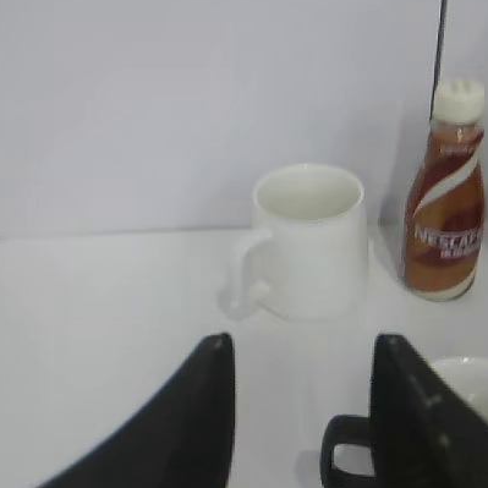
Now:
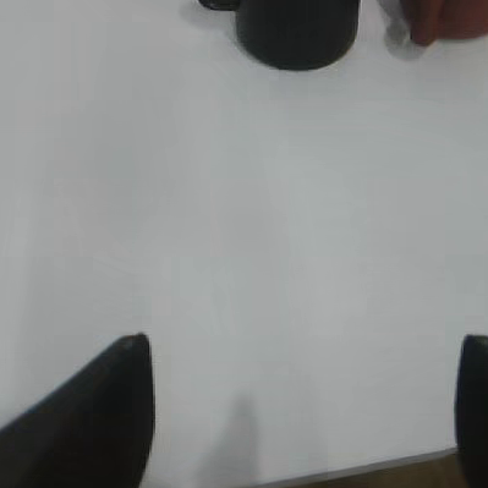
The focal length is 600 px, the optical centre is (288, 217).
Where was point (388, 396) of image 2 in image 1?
out of view
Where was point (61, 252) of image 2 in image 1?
out of view
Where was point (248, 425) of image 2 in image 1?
out of view
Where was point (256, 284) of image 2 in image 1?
out of view
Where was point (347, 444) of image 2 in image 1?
out of view
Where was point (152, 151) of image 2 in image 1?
out of view
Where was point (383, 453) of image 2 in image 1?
out of view
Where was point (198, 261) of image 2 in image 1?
out of view
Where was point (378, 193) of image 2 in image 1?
out of view
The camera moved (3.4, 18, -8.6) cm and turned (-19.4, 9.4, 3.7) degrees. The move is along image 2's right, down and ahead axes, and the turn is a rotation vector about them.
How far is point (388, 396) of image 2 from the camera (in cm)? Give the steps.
In image 1: out of view, so can't triangulate
Depth ≈ 28.5 cm
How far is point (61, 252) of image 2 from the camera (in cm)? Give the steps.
In image 1: out of view, so can't triangulate
Depth ≈ 32.7 cm
